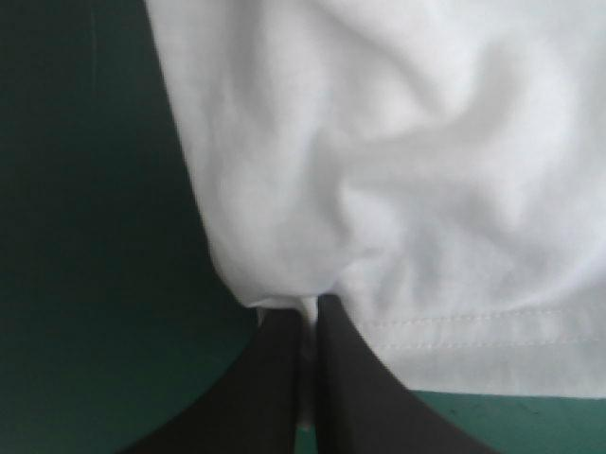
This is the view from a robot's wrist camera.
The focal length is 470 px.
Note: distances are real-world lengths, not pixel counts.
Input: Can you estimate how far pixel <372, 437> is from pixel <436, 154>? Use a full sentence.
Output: The straight-line distance between pixel <436, 154> and pixel <372, 437> is 0.059 m.
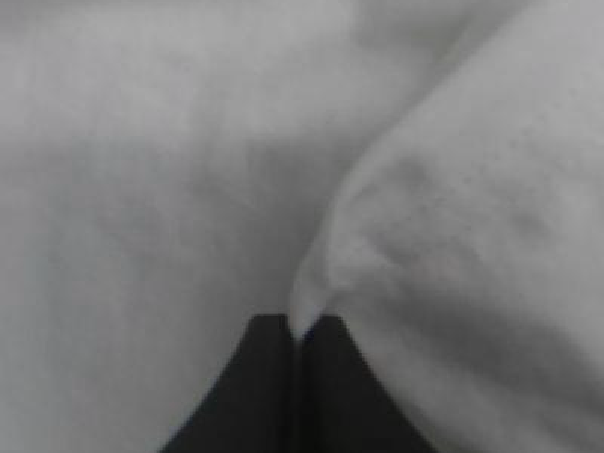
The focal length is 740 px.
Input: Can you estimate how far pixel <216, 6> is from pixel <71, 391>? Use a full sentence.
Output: The straight-line distance between pixel <71, 391> and pixel <216, 6> is 0.086 m.
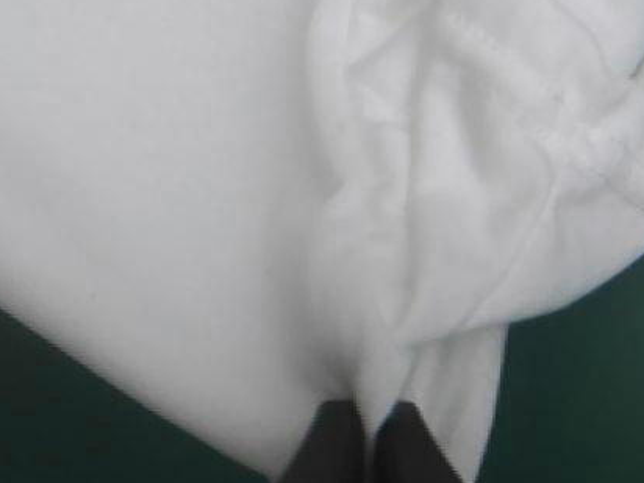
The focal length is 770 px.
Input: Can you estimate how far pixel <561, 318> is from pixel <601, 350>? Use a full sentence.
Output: The straight-line distance between pixel <601, 350> and pixel <561, 318> is 0.013 m.
